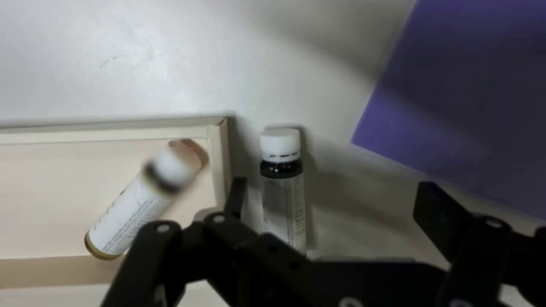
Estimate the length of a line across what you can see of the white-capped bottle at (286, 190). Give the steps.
Real size ≈ 2.2 cm
Edges: (262, 192), (303, 190)
Size in the image = √((303 − 262)² + (192 − 190)²) = 41 px
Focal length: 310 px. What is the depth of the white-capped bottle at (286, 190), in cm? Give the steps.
Distance = focal length × real size / size in the image = 310 × 2.2 / 41 = 16.6 cm
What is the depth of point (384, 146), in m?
0.180
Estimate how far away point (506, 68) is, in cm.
16.7
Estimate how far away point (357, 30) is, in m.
0.163
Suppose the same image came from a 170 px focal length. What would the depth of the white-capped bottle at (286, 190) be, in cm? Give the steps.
Distance = focal length × real size / size in the image = 170 × 2.2 / 41 = 9.1 cm
